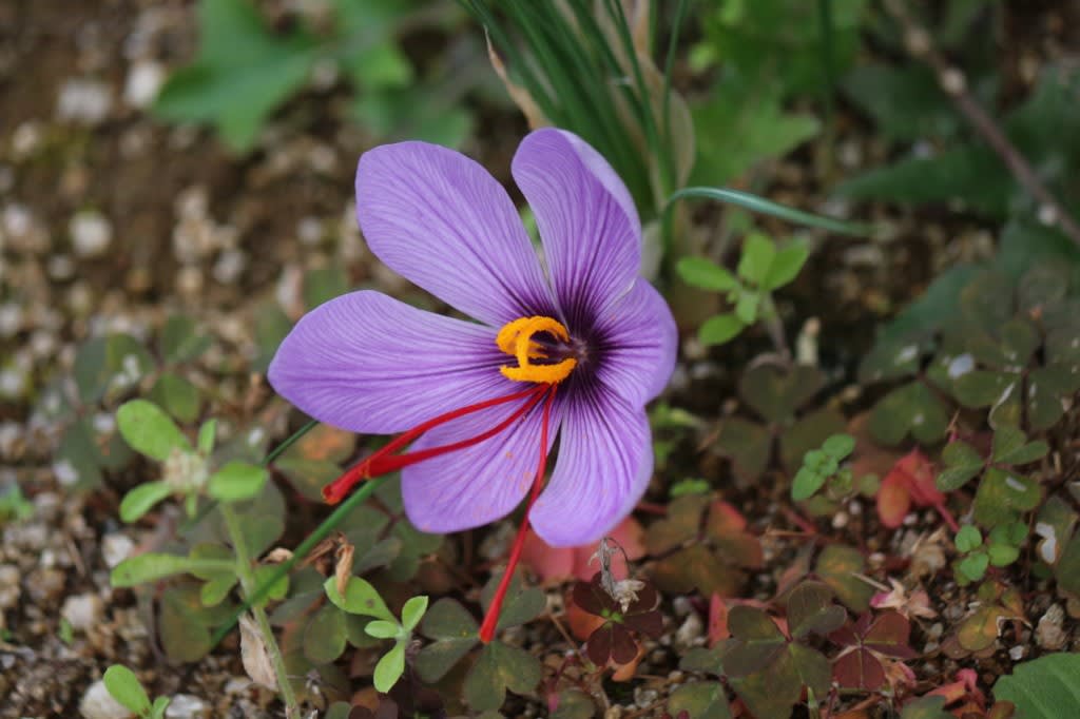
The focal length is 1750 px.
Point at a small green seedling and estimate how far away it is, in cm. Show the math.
Pixel: (180, 463)
Edge pixels: (117, 424), (253, 498)
Apparent size = √((253 - 117)² + (498 - 424)²) = 155 px
Actual size ≈ 1.5 cm
Distance from the camera = focal length · actual size / apparent size = 1750 · 1.5 / 155 = 16.9 cm
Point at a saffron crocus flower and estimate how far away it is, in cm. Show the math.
Pixel: (498, 357)
Edge pixels: (467, 159), (489, 638)
Apparent size = √((489 - 467)² + (638 - 159)²) = 480 px
Actual size ≈ 5.2 cm
Distance from the camera = focal length · actual size / apparent size = 1750 · 5.2 / 480 = 19.0 cm
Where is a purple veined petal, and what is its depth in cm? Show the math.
Pixel: (385, 363)
Edge pixels: (270, 363), (503, 363)
Apparent size = 503 - 270 = 233 px
Actual size ≈ 2.5 cm
Distance from the camera = focal length · actual size / apparent size = 1750 · 2.5 / 233 = 18.8 cm
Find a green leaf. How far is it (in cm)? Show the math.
Pixel: (161, 568)
Edge pixels: (109, 576), (230, 562)
Apparent size = √((230 - 109)² + (576 - 562)²) = 122 px
Actual size ≈ 1.2 cm
Distance from the camera = focal length · actual size / apparent size = 1750 · 1.2 / 122 = 17.2 cm
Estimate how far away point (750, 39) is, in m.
0.235
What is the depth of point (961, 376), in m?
0.198
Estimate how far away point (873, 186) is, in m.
0.231
